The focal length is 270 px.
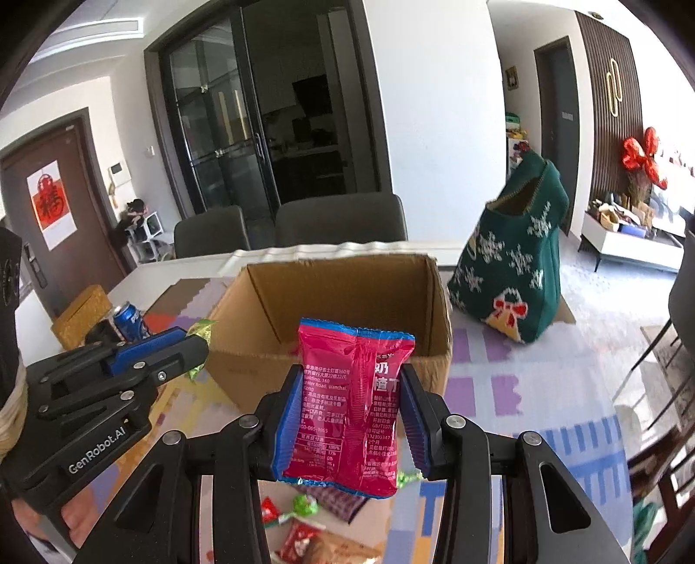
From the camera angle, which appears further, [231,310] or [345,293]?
[345,293]

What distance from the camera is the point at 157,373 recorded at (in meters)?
0.093

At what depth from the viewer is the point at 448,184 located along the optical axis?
118.7 cm

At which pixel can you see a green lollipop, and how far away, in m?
[304,506], 0.199 m

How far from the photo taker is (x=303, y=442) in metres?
0.097

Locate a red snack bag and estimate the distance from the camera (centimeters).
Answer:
[347, 404], 10.3 centimeters

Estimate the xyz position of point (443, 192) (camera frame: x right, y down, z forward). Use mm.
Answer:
(463, -535, 1221)

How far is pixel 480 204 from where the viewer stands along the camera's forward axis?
3.965ft

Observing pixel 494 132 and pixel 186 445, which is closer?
pixel 186 445

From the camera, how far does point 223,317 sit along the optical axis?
272 mm

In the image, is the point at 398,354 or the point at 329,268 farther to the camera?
the point at 329,268

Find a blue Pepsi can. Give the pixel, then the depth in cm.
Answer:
[127, 320], 39.2 cm

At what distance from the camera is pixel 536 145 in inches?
89.70

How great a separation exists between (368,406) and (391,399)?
0.40 inches

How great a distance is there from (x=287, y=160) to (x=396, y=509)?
3.660m

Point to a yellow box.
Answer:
(80, 314)

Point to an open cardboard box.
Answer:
(439,303)

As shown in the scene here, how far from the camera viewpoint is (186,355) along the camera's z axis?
11.9 cm

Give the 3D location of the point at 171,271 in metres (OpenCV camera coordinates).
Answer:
(-0.615, -0.093, 0.765)

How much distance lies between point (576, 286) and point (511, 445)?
206.9cm

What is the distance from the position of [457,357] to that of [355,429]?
0.284 m

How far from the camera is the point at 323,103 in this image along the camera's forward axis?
273.9 cm
